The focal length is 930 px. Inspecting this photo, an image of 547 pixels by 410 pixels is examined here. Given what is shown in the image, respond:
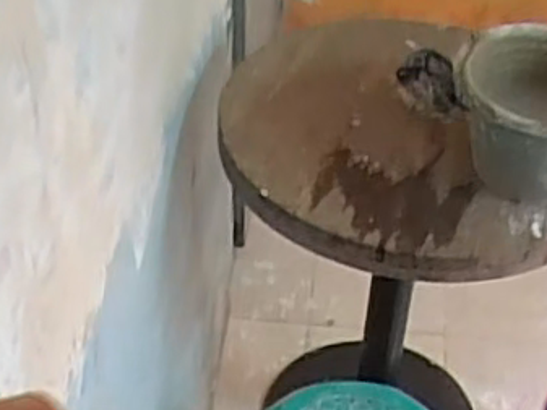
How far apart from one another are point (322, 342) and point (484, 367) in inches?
15.27

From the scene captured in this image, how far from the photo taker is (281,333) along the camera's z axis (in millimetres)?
2150

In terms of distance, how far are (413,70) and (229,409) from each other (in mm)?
905

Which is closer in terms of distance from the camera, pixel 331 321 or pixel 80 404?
pixel 80 404

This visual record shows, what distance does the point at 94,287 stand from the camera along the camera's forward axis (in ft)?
3.312

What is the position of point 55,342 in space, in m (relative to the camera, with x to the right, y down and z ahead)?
(-0.210, 0.136, 0.948)

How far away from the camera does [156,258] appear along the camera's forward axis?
132.0 centimetres

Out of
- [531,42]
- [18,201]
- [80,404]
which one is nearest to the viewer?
[18,201]

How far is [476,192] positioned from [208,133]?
23.40 inches

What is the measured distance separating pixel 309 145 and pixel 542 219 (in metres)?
0.542

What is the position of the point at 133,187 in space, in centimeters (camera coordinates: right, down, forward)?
(-17.0, -2.2, 119.3)

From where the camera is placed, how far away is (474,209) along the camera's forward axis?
1225 millimetres

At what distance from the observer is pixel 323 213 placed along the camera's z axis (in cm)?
123.1

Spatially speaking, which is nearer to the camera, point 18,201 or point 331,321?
point 18,201

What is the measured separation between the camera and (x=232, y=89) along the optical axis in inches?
61.96

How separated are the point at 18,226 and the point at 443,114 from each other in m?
0.820

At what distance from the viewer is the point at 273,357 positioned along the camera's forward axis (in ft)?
6.873

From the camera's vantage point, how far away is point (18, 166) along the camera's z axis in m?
0.721

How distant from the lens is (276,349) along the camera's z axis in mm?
2111

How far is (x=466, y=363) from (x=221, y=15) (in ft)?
3.085

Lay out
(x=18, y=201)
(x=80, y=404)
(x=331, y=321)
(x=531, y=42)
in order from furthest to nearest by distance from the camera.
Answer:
(x=331, y=321)
(x=531, y=42)
(x=80, y=404)
(x=18, y=201)

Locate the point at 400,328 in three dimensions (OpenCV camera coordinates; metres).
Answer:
(0.279, 0.272, 2.034)

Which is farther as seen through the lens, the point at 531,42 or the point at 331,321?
the point at 331,321
